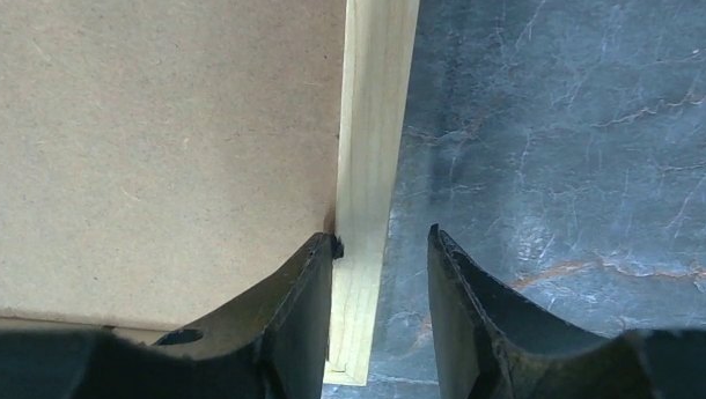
Prompt: What depth does the camera see point (433, 109) at?
Response: 13.5 cm.

Prompt: camera to point (350, 228) distance pls
Response: 15.3 cm.

Prompt: Camera-to-point (594, 150) range?
Response: 13.8 cm.

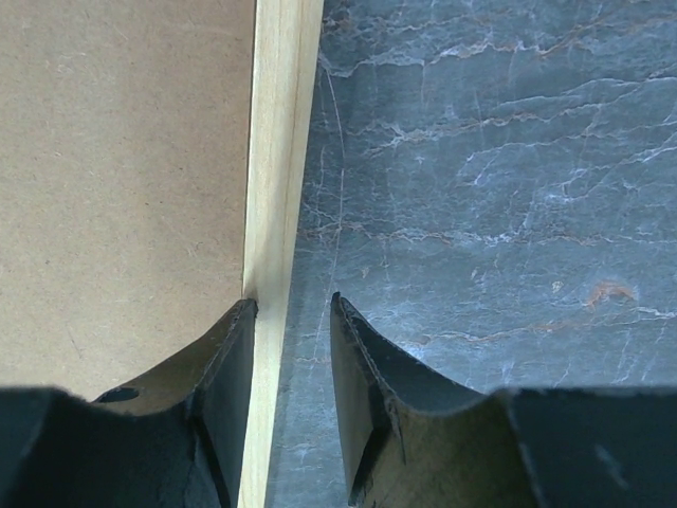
Prompt: What depth does the camera see point (153, 179) at?
Response: 13.2 cm.

Prompt: camera to point (327, 116) distance pls
Response: 13.4 cm.

Prompt: Camera-to-point (639, 88) range?
Response: 13.9 cm.

